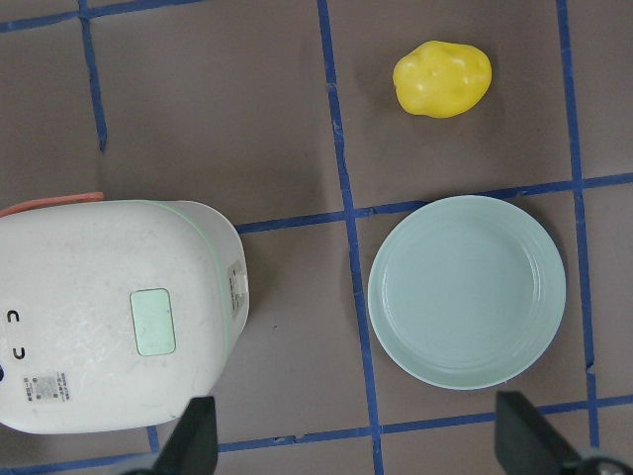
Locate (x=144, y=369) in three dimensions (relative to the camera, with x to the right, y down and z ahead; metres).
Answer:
(-0.121, 0.092, 0.311)

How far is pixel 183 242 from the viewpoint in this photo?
12.25 inches

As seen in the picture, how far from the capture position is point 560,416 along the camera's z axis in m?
0.503

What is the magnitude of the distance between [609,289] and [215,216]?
41.9 centimetres

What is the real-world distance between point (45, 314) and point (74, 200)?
0.088 metres

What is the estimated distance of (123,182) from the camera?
1.589 feet

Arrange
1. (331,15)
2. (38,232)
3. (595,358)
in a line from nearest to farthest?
(38,232) → (331,15) → (595,358)

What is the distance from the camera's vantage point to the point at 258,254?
49.0 centimetres

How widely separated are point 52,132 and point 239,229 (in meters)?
0.221

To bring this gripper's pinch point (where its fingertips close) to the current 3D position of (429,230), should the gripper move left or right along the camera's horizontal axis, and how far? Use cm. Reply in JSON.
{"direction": "right", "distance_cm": 10.0}

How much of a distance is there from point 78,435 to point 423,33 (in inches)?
22.67

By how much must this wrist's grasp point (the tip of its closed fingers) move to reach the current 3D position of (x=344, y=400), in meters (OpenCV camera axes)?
(0.014, 0.123, 0.345)

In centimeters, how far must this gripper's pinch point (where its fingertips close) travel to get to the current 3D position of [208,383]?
19.6

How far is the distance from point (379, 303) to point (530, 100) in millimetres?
261

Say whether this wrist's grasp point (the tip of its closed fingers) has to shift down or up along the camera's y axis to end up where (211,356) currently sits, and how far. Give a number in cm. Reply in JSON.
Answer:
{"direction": "down", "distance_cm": 2.5}

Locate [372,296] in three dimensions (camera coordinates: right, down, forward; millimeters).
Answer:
(52, 64, 473)

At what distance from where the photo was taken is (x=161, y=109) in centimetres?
47.6

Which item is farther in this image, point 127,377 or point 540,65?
point 540,65

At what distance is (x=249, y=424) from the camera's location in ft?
1.670

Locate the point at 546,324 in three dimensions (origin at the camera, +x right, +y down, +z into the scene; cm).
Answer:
(23.4, 9.4, 47.8)

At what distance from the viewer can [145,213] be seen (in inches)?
12.20

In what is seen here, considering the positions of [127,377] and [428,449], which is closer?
[127,377]

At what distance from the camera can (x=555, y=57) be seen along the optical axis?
1.524 feet

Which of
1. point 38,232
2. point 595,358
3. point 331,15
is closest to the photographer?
point 38,232

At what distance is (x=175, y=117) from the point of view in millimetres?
477

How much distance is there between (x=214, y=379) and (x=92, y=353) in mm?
84

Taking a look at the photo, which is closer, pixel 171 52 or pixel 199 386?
pixel 199 386
